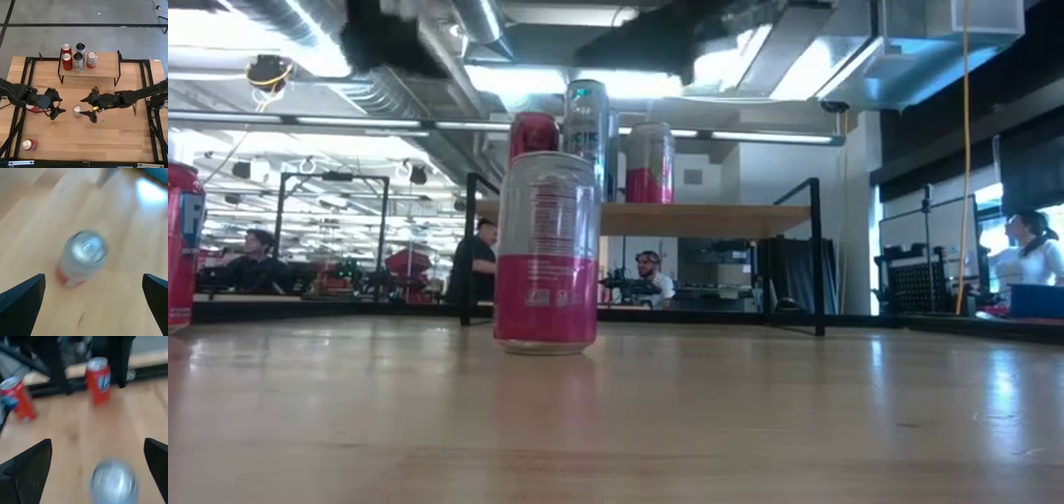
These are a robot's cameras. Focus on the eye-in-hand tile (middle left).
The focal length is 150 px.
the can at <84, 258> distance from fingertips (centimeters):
10.9
